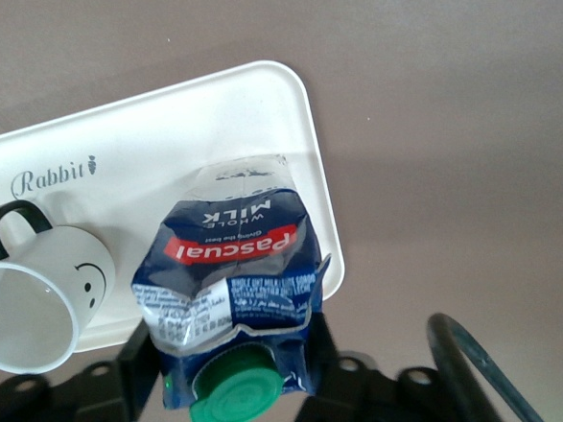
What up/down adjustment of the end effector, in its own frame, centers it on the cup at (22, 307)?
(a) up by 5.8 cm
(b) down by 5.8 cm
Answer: (b)
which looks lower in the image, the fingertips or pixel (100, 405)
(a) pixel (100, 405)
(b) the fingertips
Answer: (a)
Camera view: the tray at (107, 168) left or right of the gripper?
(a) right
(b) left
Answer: (b)
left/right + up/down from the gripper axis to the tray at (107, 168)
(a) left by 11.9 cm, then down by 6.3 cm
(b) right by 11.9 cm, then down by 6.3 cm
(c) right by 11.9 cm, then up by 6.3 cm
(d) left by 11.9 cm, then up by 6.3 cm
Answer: (d)
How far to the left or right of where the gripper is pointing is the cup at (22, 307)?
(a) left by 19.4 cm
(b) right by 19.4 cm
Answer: (a)
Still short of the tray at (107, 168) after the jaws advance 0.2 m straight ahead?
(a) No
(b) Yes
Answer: (a)
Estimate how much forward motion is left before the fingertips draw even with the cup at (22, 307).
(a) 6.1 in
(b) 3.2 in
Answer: (a)
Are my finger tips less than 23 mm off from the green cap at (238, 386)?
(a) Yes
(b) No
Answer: (b)
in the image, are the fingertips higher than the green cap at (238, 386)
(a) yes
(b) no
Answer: (a)
